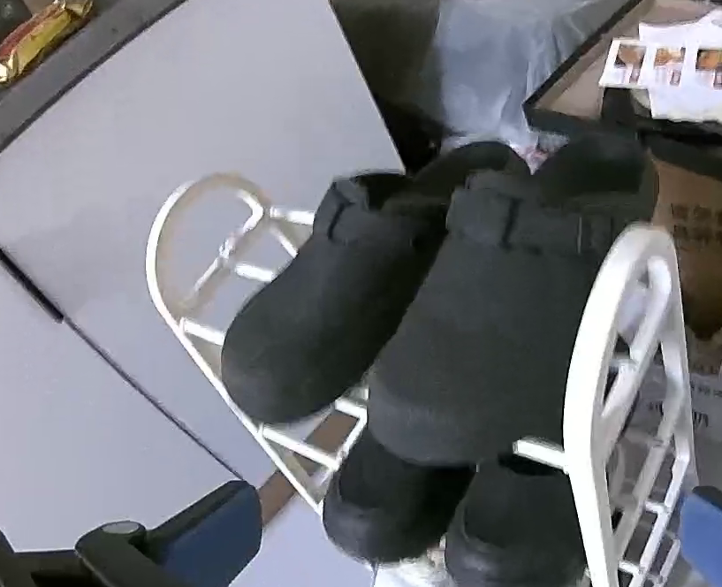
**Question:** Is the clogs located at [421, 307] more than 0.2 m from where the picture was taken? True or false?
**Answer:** True

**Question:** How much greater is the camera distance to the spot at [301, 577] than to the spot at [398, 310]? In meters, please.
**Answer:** About 0.497 m further away.

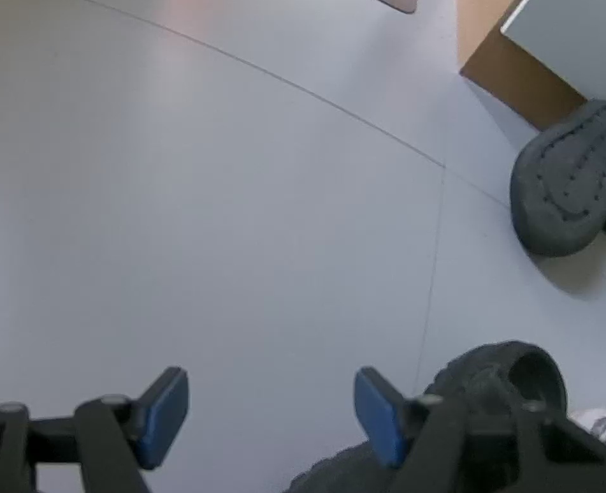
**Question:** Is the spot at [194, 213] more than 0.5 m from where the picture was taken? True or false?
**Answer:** False

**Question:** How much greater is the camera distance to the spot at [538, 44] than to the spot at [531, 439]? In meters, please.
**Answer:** About 0.443 m further away.

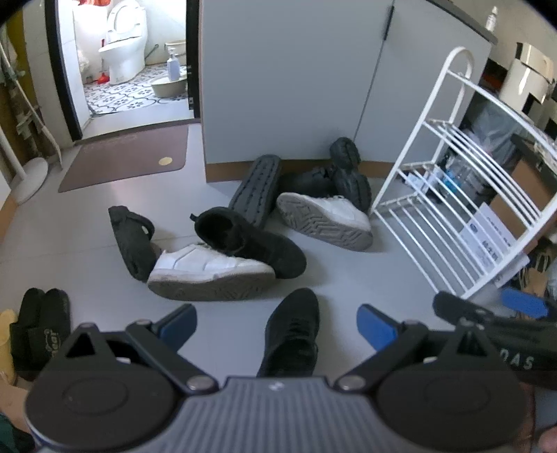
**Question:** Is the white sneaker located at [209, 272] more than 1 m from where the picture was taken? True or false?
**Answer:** False

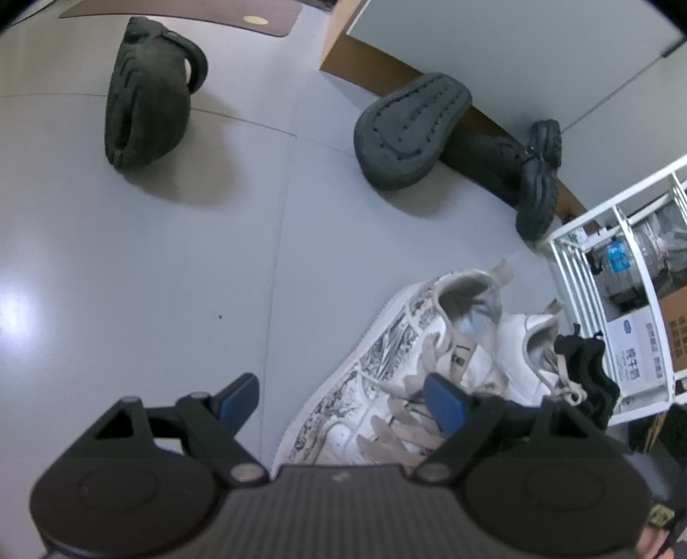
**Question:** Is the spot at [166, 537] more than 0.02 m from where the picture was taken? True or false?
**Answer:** True

